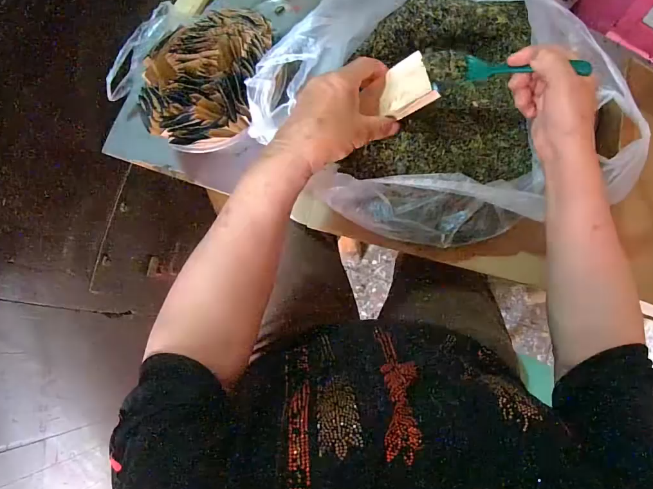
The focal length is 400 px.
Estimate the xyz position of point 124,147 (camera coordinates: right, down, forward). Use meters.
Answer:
(-0.288, -0.126, 0.486)

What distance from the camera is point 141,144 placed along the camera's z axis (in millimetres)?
481

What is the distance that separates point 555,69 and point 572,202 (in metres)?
0.111

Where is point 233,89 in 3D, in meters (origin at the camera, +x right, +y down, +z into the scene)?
(-0.097, -0.148, 0.359)

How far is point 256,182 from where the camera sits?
29.2 centimetres

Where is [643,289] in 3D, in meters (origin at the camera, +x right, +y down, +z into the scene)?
(0.496, 0.078, 0.477)

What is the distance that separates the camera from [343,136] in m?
0.314

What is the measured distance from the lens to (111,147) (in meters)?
0.490

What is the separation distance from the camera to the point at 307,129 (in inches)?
12.02

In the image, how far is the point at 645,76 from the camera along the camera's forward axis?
400 millimetres

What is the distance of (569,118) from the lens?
253 mm

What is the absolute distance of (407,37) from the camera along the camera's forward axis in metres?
0.394

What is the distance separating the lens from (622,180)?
27.8cm
